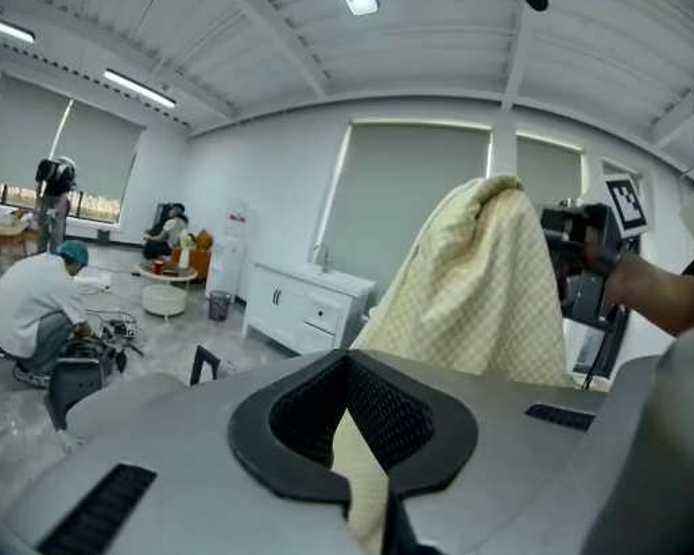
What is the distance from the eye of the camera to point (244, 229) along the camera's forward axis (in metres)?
2.37

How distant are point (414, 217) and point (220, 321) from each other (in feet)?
7.30

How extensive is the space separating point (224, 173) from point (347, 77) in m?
2.36

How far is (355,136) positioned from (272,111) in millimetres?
1311

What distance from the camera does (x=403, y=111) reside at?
5.612ft

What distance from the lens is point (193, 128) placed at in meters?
3.06

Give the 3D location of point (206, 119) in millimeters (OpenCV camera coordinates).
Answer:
(-2776, -3039, 2764)

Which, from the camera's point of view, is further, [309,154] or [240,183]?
[240,183]

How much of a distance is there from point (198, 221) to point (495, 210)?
13.092 feet

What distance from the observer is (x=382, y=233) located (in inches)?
76.38

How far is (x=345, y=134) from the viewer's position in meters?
1.99

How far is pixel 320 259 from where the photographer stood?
211.4 cm

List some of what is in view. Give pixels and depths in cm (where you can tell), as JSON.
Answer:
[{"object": "white cabinet", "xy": [302, 313], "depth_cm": 155.5}, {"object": "garment", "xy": [477, 291]}]

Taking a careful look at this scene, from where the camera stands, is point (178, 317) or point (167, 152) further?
point (167, 152)

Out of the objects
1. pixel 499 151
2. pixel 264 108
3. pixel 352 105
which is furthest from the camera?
pixel 264 108

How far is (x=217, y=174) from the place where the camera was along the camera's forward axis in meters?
2.78

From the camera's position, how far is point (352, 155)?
202.1cm

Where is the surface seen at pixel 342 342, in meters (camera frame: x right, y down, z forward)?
(-0.029, 0.490, 1.505)
